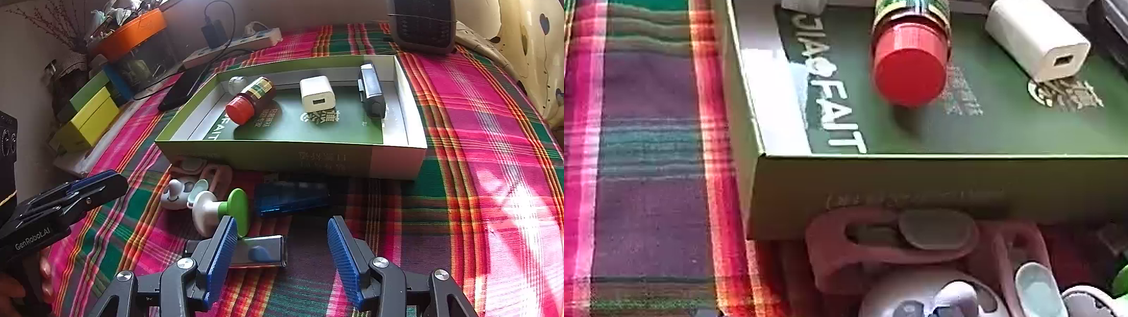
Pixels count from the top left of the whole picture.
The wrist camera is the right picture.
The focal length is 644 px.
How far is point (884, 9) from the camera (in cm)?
24.8
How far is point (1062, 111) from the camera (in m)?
0.27
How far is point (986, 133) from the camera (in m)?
0.25
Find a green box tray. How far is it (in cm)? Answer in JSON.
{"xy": [1013, 183], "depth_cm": 19.4}
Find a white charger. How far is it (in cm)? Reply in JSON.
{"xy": [1040, 40], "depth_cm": 26.9}
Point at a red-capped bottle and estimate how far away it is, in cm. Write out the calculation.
Pixel: (911, 43)
Opposite edges: (871, 42), (951, 42)
Apparent span = 951 - 871 = 80 px
Real span ~ 3.0 cm
Depth = focal length * real span / apparent span = 644 * 3.0 / 80 = 24.1 cm
